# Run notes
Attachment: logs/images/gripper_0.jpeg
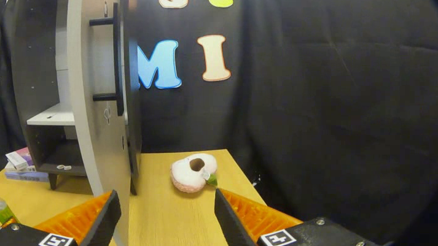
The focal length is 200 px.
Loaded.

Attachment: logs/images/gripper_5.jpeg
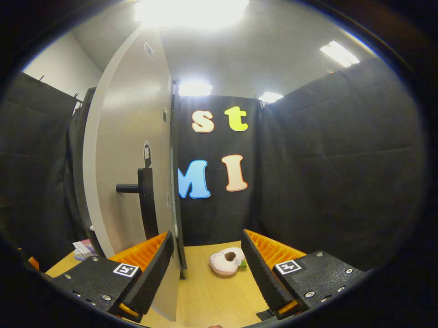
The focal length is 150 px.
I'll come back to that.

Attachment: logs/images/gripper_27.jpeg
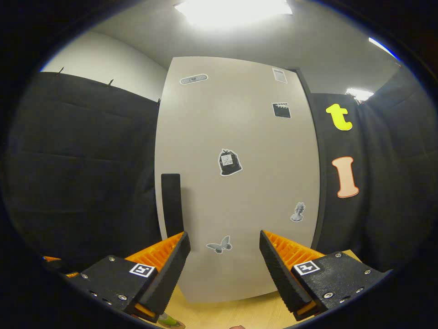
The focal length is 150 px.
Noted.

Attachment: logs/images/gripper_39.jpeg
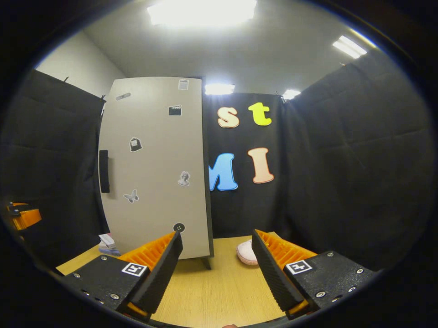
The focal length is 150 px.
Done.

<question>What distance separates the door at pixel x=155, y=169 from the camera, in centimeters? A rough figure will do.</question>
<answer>41 cm</answer>
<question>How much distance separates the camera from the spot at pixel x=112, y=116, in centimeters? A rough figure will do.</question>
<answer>36 cm</answer>
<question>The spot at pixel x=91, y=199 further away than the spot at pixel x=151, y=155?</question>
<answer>Yes</answer>
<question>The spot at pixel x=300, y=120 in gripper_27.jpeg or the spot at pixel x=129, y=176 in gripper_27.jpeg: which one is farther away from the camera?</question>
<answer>The spot at pixel x=129, y=176 in gripper_27.jpeg</answer>
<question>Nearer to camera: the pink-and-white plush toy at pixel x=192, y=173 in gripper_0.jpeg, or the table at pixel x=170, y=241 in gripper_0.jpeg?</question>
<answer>The table</answer>
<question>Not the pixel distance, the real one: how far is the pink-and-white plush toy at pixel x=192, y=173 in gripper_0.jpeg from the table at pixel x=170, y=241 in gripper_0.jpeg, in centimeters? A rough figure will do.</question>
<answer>29 cm</answer>
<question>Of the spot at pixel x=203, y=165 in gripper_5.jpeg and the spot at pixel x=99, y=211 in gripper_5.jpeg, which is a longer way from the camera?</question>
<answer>The spot at pixel x=203, y=165 in gripper_5.jpeg</answer>
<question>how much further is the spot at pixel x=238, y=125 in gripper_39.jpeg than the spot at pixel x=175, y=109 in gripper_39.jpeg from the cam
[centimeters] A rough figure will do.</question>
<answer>72 cm</answer>
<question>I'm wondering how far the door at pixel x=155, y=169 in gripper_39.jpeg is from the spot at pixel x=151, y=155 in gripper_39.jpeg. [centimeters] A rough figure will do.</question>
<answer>5 cm</answer>
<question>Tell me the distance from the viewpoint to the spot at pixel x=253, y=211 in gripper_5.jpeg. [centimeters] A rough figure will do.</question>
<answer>104 cm</answer>
